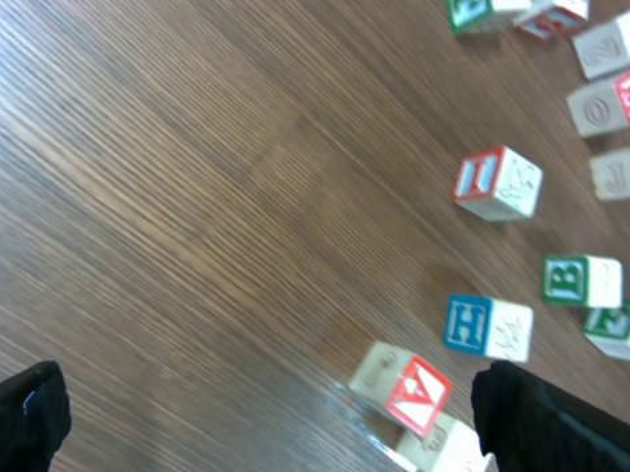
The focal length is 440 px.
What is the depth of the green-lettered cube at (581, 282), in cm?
25.5
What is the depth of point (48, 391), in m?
0.089
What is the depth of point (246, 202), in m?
0.204
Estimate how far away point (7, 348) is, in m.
0.165
